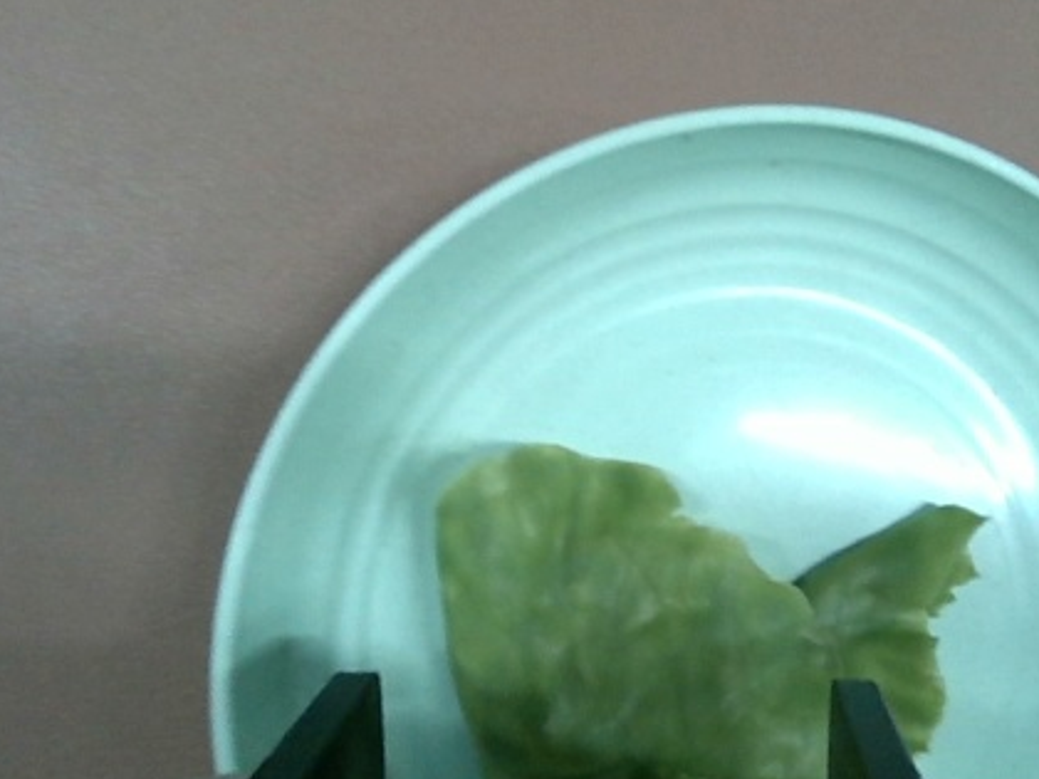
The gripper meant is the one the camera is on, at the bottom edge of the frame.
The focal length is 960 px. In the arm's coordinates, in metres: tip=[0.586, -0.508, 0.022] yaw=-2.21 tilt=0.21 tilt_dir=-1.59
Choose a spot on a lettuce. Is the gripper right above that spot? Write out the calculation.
Lettuce: at (644, 678)
Spot straight below the gripper: (604, 737)
Offset right in the image ≈ 0.007 m
Offset up in the image ≈ 0.010 m
Image right, in the arm's axes = (cos(yaw), sin(yaw)) = (cos(-2.21), sin(-2.21)) = (-0.597, -0.803)
Image up, in the arm's axes = (-sin(yaw), cos(yaw)) = (0.803, -0.597)
Move = offset right · image right + offset up · image up = 0.007 · (-0.597, -0.803) + 0.010 · (0.803, -0.597) = (0.004, -0.012) m
Target = tip + move = (0.586, -0.508) + (0.004, -0.012) = (0.590, -0.520) m
Length of the move = √(0.004² + (-0.012)²) = 0.013 m
Lined up (within 0.02 m)? 0.013 < 0.02, so yes
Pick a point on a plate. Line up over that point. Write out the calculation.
Plate: at (832, 317)
Spot straight below the gripper: (604, 737)
Offset right in the image ≈ 0.047 m
Offset up in the image ≈ 0.074 m
Image right, in the arm's axes = (cos(yaw), sin(yaw)) = (cos(-2.21), sin(-2.21)) = (-0.597, -0.803)
Image up, in the arm's axes = (-sin(yaw), cos(yaw)) = (0.803, -0.597)
Move = offset right · image right + offset up · image up = 0.047 · (-0.597, -0.803) + 0.074 · (0.803, -0.597) = (0.031, -0.082) m
Target = tip + move = (0.586, -0.508) + (0.031, -0.082) = (0.617, -0.590) m
Length of the move = √(0.031² + (-0.082)²) = 0.088 m
Lined up before the move (within 0.02 m)? 0.088 ≥ 0.02, so no
